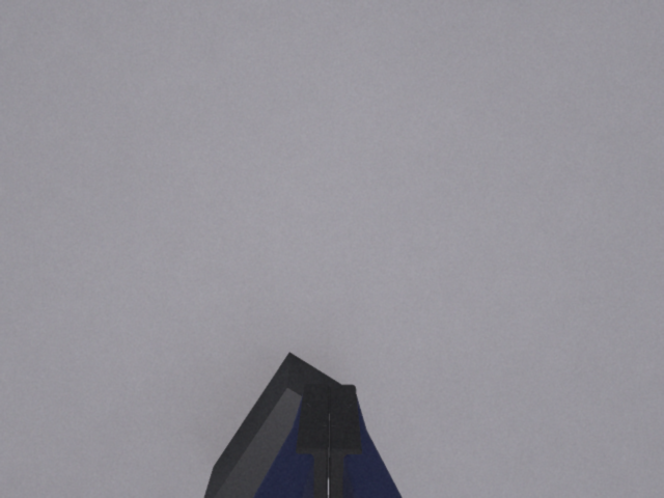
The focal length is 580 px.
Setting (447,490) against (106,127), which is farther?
(447,490)

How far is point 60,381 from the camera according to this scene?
0.240 metres

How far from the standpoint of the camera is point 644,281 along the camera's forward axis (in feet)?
0.817

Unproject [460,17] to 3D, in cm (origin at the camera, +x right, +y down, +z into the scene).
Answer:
(5.1, -9.2, 23.2)

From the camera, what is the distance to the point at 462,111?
0.776 feet

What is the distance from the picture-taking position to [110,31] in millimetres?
226

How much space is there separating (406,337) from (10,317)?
0.162 m

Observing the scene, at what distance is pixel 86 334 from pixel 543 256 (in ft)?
0.629

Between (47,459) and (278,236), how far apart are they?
0.441 feet

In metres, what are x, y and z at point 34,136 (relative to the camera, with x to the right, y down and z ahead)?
(-0.116, -0.044, 0.228)

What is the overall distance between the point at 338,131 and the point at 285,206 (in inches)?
1.47

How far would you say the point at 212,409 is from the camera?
0.245 meters

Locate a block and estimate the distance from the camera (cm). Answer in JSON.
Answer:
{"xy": [264, 431], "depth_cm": 20.2}

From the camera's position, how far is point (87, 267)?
0.772 ft

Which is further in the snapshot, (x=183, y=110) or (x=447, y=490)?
(x=447, y=490)

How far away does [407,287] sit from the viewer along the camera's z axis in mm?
244

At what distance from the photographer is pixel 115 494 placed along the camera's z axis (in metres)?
0.247
